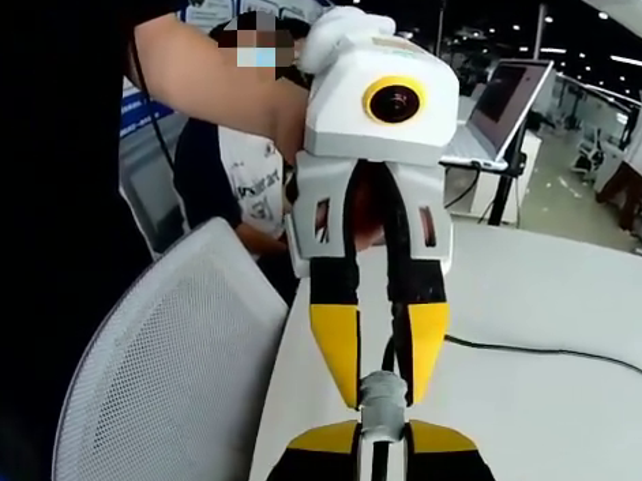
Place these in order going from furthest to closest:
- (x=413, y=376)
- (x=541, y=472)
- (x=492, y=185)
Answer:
(x=492, y=185) > (x=541, y=472) > (x=413, y=376)

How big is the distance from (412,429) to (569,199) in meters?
3.73

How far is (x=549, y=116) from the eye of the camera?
12.386 ft

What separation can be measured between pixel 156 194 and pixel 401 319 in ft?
3.22

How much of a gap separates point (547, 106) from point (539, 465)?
587.9 cm

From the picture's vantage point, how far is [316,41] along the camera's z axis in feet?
0.38

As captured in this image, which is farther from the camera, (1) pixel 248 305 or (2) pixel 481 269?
(2) pixel 481 269

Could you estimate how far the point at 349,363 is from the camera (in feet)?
0.37

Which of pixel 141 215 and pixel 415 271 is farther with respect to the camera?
pixel 141 215

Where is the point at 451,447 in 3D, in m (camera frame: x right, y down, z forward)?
(0.040, 0.066, 0.068)

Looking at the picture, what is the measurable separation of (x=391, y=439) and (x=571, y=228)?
2960 mm

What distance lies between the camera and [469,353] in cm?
31.6

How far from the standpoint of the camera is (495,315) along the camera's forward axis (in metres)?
0.36

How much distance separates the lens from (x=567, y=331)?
31.4 centimetres

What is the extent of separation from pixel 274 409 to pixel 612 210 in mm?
4326

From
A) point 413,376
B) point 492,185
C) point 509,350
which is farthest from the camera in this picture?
point 492,185

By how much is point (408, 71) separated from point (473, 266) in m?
0.43

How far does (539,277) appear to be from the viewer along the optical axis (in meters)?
0.42

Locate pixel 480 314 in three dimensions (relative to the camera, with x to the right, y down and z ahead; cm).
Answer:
(23.3, 10.5, 36.8)

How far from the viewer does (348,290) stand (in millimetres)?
127

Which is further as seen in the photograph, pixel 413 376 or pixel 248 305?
pixel 248 305

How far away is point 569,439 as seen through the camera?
18.4cm

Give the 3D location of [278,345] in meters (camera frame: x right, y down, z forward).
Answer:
(-0.062, 0.143, 0.381)
